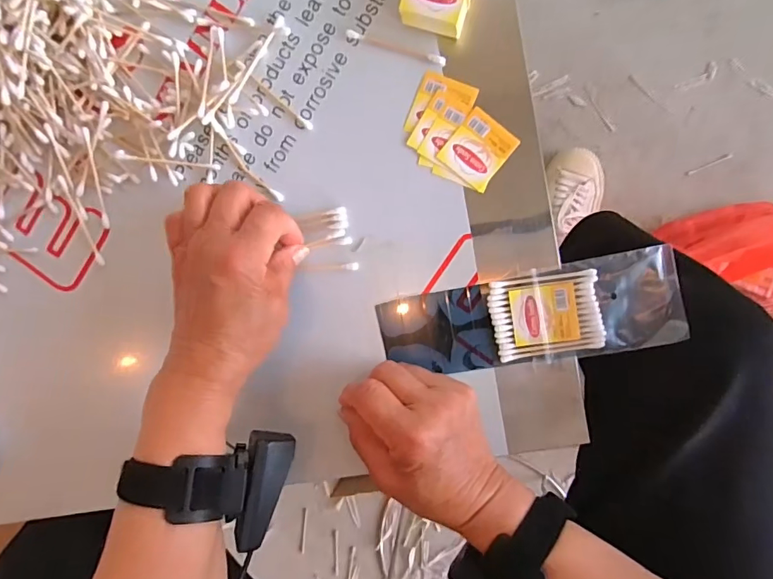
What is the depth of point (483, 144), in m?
0.32
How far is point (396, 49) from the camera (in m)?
0.32
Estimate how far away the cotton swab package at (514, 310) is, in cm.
31.9
